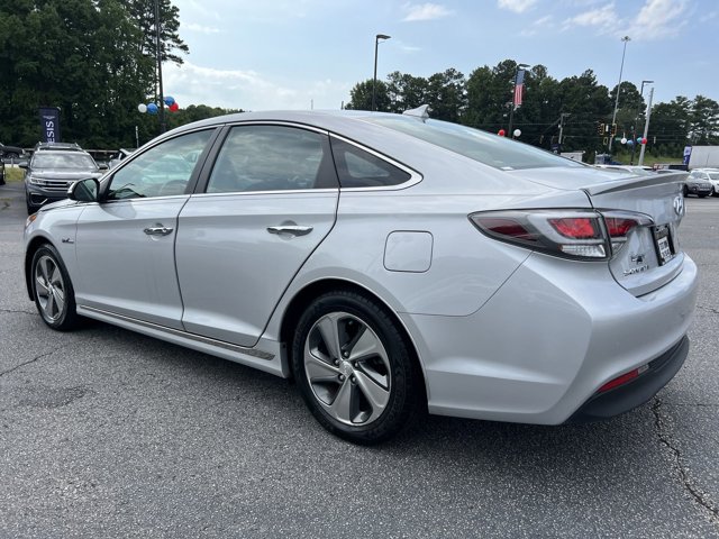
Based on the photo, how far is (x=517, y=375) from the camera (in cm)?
209

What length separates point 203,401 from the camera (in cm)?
316

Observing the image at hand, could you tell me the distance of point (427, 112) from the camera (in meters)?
3.65

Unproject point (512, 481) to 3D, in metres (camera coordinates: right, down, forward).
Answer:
(0.67, 0.93, 2.37)

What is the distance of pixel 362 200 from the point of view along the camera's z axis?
2498 millimetres

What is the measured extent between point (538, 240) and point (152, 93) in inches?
2512

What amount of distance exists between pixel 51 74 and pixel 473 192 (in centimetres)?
5459

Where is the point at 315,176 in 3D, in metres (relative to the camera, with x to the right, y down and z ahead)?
(-0.23, -0.47, 2.76)

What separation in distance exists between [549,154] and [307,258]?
5.44ft

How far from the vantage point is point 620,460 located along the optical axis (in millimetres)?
2514

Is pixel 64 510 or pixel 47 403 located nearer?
pixel 64 510

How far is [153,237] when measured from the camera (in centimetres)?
334

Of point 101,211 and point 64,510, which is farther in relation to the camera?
point 101,211

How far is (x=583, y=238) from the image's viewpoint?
6.69 ft

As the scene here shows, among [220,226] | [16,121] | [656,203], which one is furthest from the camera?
[16,121]

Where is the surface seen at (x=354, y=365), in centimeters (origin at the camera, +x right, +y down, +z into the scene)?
(-2, 45, 255)

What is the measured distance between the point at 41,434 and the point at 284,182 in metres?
1.80

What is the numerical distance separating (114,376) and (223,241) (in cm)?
132

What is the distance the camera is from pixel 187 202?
3.22m

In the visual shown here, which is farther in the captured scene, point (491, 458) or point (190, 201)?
point (190, 201)

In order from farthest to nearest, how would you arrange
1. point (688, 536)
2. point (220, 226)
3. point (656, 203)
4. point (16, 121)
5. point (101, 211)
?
point (16, 121), point (101, 211), point (220, 226), point (656, 203), point (688, 536)

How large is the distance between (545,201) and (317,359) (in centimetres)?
131

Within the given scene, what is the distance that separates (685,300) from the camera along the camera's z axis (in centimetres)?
247
